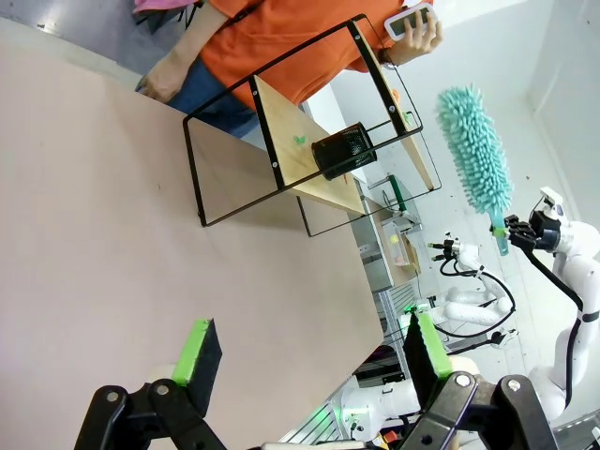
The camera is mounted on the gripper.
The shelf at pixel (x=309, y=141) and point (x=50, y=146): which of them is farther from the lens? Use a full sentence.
Comparing point (x=50, y=146) and the shelf at pixel (x=309, y=141), the more distant object is the shelf at pixel (x=309, y=141).
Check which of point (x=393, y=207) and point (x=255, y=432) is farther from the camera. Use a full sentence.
Comparing point (x=255, y=432) and point (x=393, y=207), the more distant object is point (x=393, y=207).
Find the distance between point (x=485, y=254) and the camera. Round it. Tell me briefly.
The depth of point (x=485, y=254) is 124 inches.
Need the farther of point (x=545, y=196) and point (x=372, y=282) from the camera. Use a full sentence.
Of point (x=545, y=196) and point (x=372, y=282), the one with the larger depth is point (x=372, y=282).
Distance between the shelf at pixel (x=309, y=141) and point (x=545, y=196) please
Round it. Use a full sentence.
A straight line from the shelf at pixel (x=309, y=141) to point (x=545, y=196) would be 23 inches long.
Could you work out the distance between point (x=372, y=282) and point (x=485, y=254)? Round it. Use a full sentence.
A straight line from point (x=372, y=282) to point (x=485, y=254) would be 72 inches long.
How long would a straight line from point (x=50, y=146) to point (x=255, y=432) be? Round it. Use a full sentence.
Point (x=255, y=432) lies at a distance from point (x=50, y=146) of about 19 inches.
